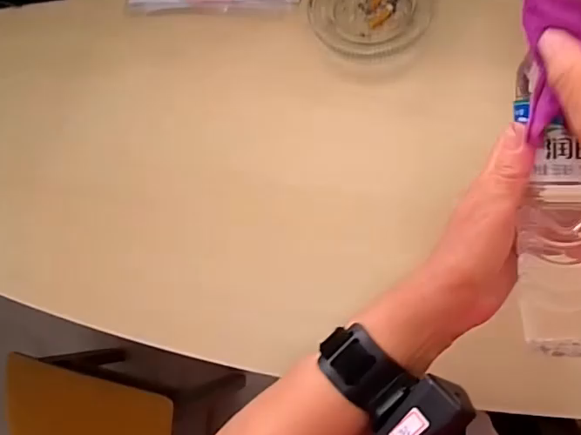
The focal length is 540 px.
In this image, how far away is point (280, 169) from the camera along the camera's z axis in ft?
1.735

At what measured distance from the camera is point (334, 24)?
54.9 cm

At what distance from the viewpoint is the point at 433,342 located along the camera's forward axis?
0.295 meters

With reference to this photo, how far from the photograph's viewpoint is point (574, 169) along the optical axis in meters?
0.257

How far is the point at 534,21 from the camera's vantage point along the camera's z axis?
254 millimetres

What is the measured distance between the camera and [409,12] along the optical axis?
0.533m

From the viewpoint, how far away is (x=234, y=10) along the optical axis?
1.883 feet

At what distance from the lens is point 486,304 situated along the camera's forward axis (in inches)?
11.56

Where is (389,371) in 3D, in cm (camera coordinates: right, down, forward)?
(5.3, 8.7, 29.3)

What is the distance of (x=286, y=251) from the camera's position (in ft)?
1.773

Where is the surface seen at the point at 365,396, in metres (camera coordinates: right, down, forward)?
(0.038, 0.102, 0.293)
